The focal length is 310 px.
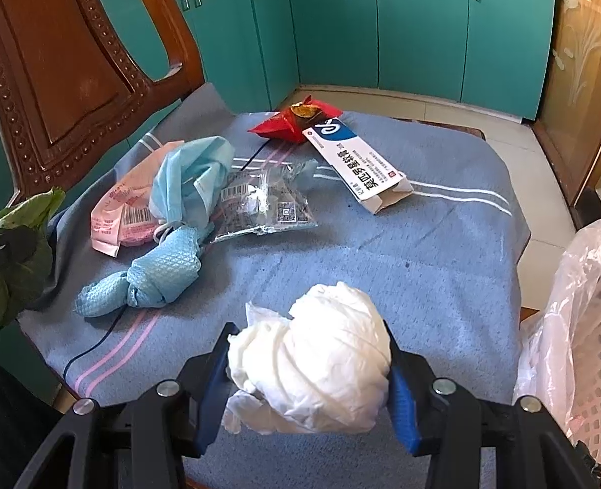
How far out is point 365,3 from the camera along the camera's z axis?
3.508ft

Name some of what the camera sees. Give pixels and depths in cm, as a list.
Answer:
- blue cloth (362, 252): 21.4 cm
- crumpled white tissue wad (317, 367): 8.5 cm

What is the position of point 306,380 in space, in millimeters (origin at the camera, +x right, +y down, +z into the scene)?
(2, 39, 83)

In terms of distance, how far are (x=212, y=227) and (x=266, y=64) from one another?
1213mm

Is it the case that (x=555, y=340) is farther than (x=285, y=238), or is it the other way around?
(x=285, y=238)

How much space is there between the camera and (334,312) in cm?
10.0

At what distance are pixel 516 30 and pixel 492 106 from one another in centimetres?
43.8

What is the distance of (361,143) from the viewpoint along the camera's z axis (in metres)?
0.266

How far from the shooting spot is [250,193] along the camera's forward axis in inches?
8.73

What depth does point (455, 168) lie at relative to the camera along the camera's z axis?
26.0 cm

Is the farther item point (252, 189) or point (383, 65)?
point (383, 65)

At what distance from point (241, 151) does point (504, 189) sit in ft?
0.928

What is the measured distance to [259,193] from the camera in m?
0.220

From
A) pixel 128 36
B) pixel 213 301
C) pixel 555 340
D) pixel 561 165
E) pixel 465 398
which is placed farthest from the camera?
pixel 561 165

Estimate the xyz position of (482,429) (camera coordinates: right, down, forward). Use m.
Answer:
(0.047, 0.048, 0.059)

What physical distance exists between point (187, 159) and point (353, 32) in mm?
1422

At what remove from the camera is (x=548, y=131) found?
39.41 inches

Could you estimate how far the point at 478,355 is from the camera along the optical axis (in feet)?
0.480
